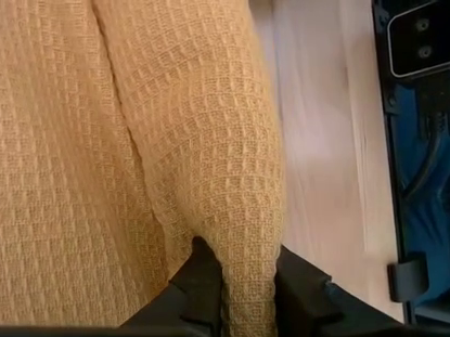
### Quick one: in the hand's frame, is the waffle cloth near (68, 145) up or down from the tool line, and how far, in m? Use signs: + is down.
-0.03

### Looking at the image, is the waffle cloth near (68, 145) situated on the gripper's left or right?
left

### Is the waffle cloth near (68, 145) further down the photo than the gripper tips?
no

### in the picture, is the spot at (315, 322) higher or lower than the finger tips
lower

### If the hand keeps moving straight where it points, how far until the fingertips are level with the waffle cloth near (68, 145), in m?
0.02

